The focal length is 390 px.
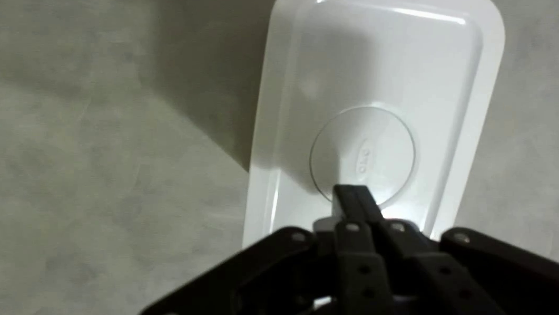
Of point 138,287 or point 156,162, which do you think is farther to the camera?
point 138,287

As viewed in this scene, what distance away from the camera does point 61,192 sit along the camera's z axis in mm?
345

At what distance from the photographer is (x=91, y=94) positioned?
323 mm

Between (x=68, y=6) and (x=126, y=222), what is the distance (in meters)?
0.185

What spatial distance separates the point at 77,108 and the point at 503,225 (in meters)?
0.410

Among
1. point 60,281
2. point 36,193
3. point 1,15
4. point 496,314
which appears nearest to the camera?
point 496,314

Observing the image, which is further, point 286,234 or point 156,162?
point 156,162

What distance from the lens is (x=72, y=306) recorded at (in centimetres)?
37.7

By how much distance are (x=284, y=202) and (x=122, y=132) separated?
19.7 centimetres

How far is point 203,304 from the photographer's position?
90 millimetres

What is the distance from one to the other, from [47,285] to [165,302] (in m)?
0.351

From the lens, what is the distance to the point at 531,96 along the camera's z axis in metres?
0.347

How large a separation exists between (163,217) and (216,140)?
0.089 m

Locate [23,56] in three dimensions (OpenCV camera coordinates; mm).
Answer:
(-202, -80, 311)

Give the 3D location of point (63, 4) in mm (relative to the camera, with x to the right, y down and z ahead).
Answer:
(-165, -117, 303)

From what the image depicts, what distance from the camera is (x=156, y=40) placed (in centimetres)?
31.4

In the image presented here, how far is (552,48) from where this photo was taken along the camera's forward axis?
0.336m

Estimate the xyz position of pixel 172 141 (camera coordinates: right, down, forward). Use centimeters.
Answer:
(-9.3, -1.4, 33.8)

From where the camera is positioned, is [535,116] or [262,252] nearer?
[262,252]

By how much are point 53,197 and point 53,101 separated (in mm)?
86

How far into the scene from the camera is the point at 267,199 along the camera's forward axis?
0.196 meters

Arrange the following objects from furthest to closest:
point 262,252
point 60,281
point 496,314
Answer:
1. point 60,281
2. point 262,252
3. point 496,314

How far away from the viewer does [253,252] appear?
111 mm
